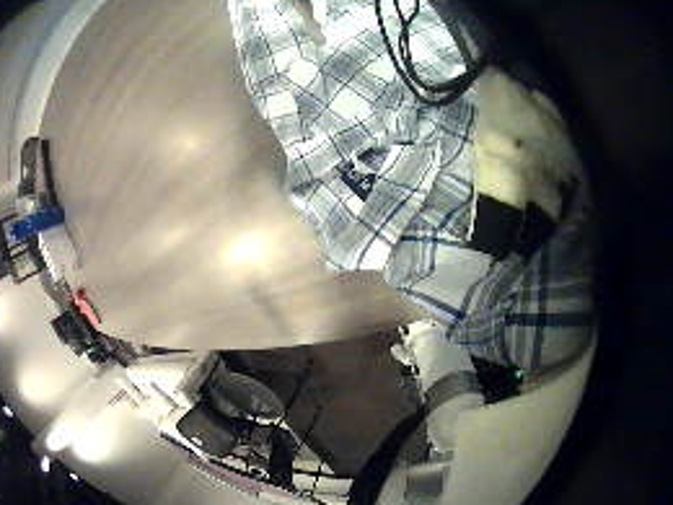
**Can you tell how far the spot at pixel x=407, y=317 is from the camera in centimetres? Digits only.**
26.0

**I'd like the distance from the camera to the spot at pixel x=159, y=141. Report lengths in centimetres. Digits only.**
18.5

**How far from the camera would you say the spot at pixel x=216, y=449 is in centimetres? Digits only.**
66.3

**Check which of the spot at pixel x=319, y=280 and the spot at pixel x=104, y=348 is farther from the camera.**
spot at pixel x=104, y=348

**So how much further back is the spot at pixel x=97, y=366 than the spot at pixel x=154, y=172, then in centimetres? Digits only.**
116.1

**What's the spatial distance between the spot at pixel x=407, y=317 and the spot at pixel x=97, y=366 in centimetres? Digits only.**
524.0

